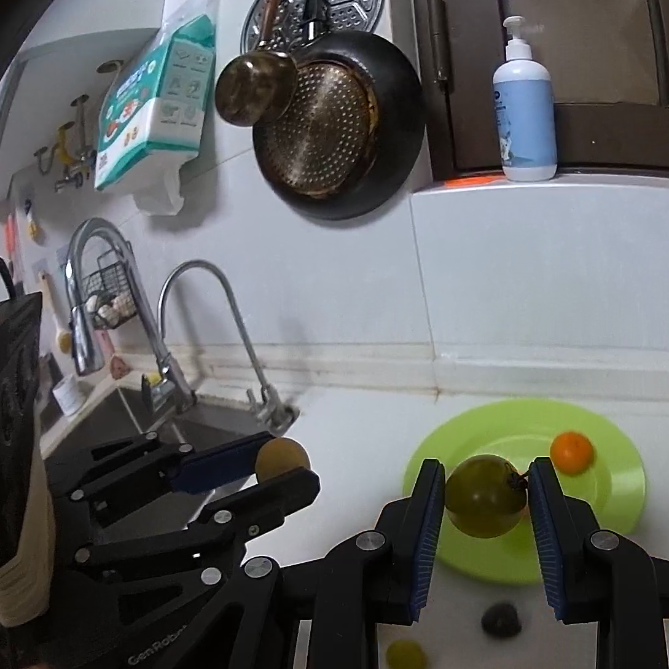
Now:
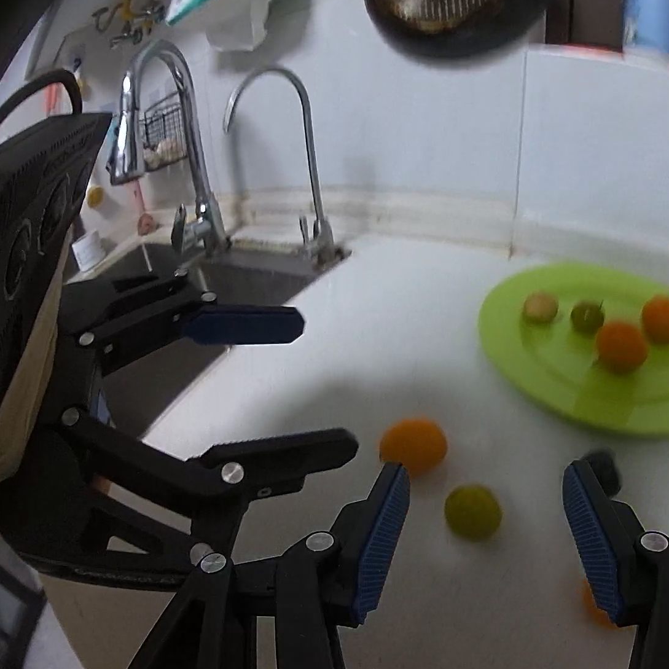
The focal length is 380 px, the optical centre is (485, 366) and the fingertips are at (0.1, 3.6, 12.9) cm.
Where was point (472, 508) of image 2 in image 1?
[403, 657]
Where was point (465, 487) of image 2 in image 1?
[398, 642]
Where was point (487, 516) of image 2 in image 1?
[414, 662]
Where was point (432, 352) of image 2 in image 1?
[380, 496]
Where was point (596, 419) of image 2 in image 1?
[499, 576]
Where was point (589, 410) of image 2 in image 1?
[493, 567]
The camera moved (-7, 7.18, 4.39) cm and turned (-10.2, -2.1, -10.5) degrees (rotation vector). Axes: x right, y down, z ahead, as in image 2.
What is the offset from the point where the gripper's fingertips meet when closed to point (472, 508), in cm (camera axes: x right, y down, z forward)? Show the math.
In image 1: (403, 657)
Lens distortion: too large to triangulate
Depth by eye ≈ 17.2 cm
Right of the camera ≈ -0.6 cm
Down from the camera ≈ 6.8 cm
Offset = (right, down, depth) − fingertips = (-0.6, 6.8, 17.2) − (0.1, 3.6, 12.9) = (-0.7, 3.2, 4.3) cm
If I closed now, would that point be between the fingertips? no
